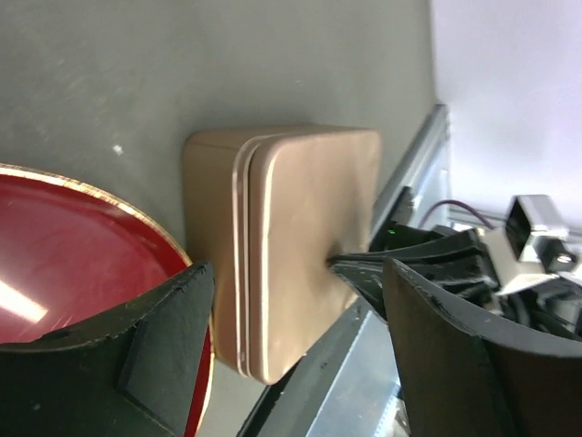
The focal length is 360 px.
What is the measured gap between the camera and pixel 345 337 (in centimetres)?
54.3

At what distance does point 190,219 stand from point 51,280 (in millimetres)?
92

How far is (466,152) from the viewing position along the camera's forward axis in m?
0.737

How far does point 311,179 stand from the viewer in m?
0.261

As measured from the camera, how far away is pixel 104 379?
0.071 meters

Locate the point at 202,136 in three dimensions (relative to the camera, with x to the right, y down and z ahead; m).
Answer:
(-0.060, -0.055, 0.246)

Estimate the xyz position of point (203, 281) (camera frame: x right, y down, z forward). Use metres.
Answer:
(-0.032, 0.023, 0.134)

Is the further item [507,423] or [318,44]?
[318,44]

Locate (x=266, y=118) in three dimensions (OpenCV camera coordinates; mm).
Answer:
(-20, -84, 309)

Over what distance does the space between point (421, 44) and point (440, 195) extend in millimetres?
345

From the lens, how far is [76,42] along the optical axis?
0.602ft

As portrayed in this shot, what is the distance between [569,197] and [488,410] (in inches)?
31.76

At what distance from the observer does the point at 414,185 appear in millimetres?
635

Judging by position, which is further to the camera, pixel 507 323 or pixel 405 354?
pixel 405 354

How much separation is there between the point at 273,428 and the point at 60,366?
0.437 metres

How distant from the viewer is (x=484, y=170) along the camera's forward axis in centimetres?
74.4

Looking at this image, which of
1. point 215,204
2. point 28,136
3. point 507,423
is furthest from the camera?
point 215,204

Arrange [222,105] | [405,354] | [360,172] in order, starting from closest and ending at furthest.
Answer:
1. [405,354]
2. [222,105]
3. [360,172]

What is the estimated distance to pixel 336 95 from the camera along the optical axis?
388 mm

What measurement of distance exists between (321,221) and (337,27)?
0.682 feet

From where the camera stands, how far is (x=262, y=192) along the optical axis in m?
0.221

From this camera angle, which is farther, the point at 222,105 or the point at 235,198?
the point at 222,105

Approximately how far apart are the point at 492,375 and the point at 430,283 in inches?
1.87
